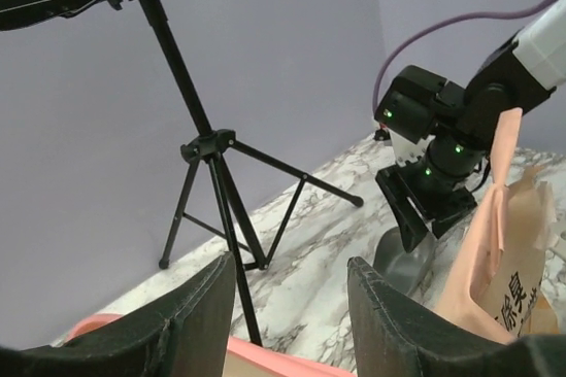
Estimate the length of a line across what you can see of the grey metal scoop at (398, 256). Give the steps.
Real size ≈ 7.8 cm
Edges: (377, 250), (429, 267)
Apparent size = √((429 - 377)² + (267 - 250)²) = 55 px
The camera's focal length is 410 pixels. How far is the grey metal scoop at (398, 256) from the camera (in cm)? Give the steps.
Depth = focal length × real size / apparent size = 410 × 7.8 / 55 = 58.1 cm
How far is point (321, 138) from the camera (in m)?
0.923
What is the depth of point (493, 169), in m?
0.231
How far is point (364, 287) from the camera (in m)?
0.111
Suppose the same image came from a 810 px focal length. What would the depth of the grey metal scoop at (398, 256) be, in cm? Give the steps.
Depth = focal length × real size / apparent size = 810 × 7.8 / 55 = 114.9 cm
